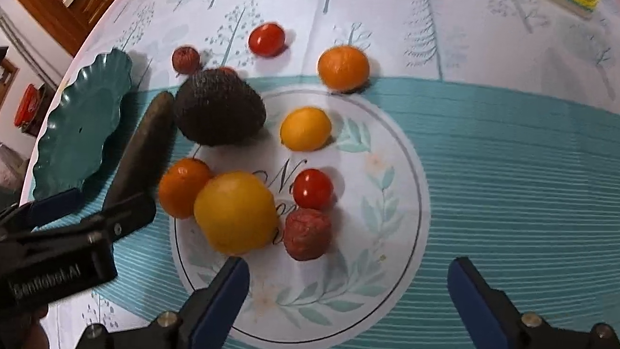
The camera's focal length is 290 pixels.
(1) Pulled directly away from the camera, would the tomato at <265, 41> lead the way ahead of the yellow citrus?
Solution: yes
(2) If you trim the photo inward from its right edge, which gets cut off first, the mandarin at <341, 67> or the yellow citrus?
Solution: the mandarin
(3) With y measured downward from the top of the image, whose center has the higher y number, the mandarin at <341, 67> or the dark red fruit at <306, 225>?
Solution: the dark red fruit
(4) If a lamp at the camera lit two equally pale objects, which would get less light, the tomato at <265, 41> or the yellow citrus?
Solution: the tomato
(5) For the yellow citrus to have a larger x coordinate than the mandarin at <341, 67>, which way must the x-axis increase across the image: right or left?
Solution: left
